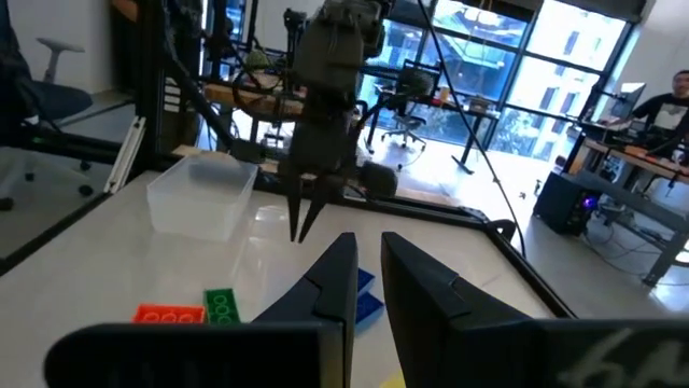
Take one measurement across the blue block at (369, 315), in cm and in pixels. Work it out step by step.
Actual size: about 3.7 cm
Opposite edges: (368, 327), (371, 296)
Size in the image = sqrt((371 - 368)^2 + (327 - 296)^2) = 31 px
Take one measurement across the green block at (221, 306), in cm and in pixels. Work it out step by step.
Actual size: about 2.9 cm
Opposite edges: (207, 309), (235, 304)
Size in the image = sqrt((235 - 207)^2 + (309 - 304)^2) = 28 px
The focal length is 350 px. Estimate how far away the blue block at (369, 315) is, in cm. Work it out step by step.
Depth = focal length * actual size / size in the image = 350 * 3.7 / 31 = 41.8 cm
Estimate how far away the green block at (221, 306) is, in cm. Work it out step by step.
Depth = focal length * actual size / size in the image = 350 * 2.9 / 28 = 36.2 cm
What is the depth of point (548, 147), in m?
4.52
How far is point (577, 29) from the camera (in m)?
4.25
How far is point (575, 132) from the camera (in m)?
3.87
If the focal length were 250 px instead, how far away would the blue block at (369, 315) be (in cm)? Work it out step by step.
Depth = focal length * actual size / size in the image = 250 * 3.7 / 31 = 29.8 cm
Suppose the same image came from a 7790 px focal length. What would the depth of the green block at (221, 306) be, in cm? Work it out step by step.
Depth = focal length * actual size / size in the image = 7790 * 2.9 / 28 = 806.8 cm
